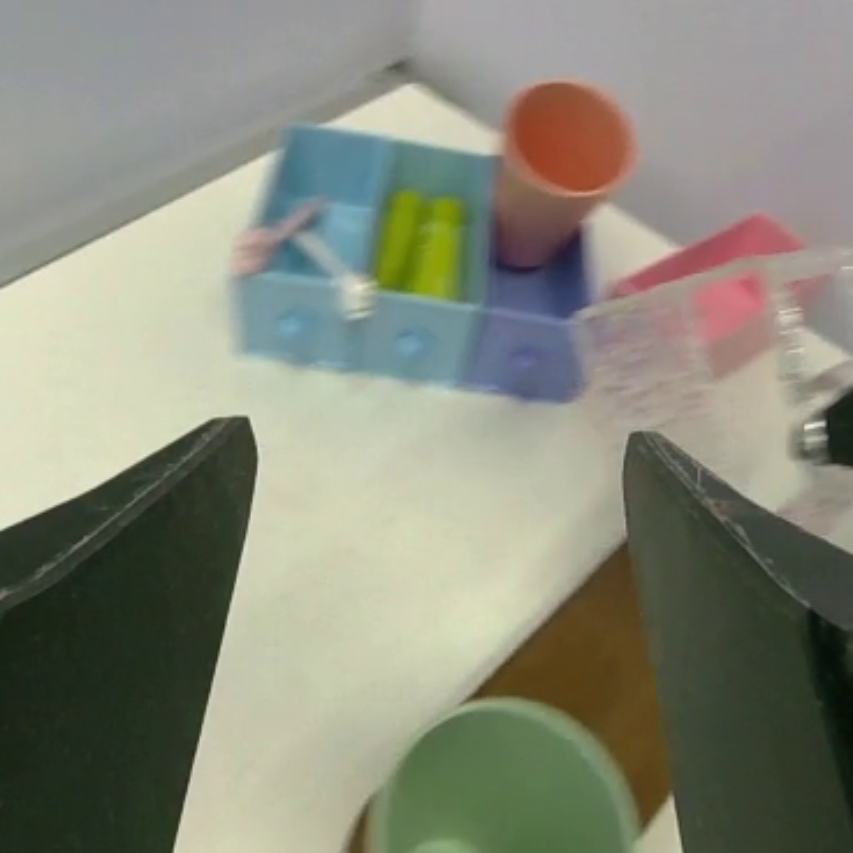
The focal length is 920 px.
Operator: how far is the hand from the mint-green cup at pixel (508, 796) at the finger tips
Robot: 26.5 centimetres
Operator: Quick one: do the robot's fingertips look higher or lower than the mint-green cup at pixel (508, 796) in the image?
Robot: higher
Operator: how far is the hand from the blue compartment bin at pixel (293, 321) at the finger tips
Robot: 43.3 centimetres
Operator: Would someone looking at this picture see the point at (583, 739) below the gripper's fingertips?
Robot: yes
